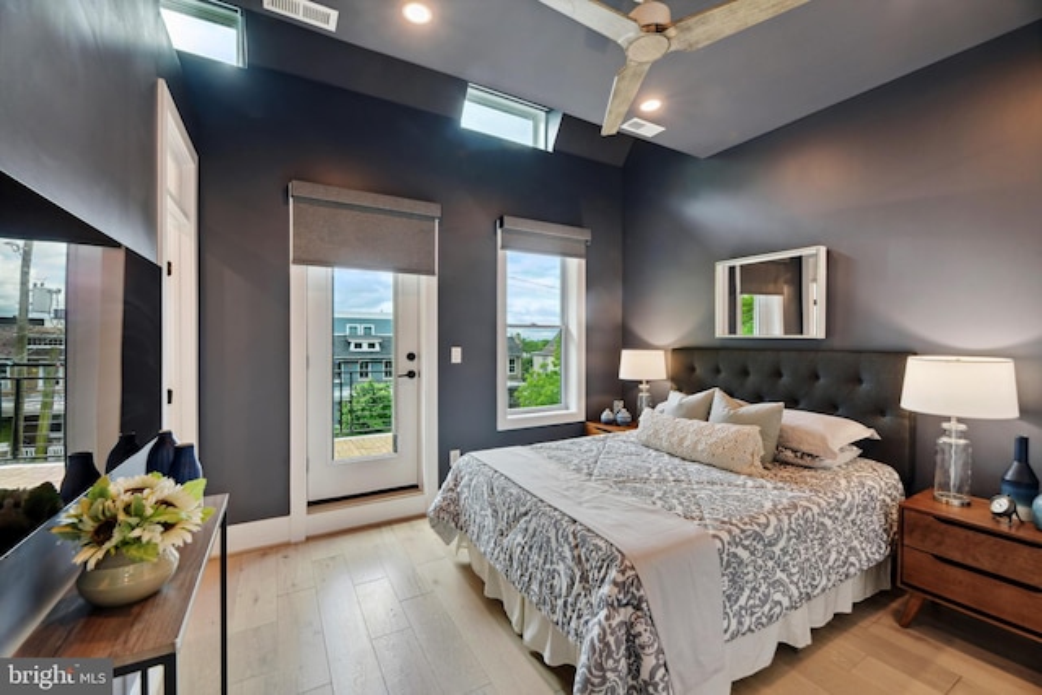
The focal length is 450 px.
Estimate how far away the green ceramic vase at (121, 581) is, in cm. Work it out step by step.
Edges: (75, 585), (178, 564)
Real span ≈ 22.3 cm
Apparent span = √((178 - 75)² + (585 - 564)²) = 105 px
Depth = focal length × real span / apparent span = 450 × 22.3 / 105 = 95.6 cm
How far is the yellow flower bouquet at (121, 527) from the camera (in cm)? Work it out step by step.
Edges: (52, 531), (210, 507)
Real span ≈ 33.3 cm
Apparent span = √((210 - 52)² + (531 - 507)²) = 160 px
Depth = focal length × real span / apparent span = 450 × 33.3 / 160 = 93.7 cm
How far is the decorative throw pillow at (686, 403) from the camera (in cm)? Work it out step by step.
Edges: (661, 410), (713, 400)
Real span ≈ 33.0 cm
Apparent span = √((713 - 661)² + (410 - 400)²) = 53 px
Depth = focal length × real span / apparent span = 450 × 33.0 / 53 = 280.2 cm
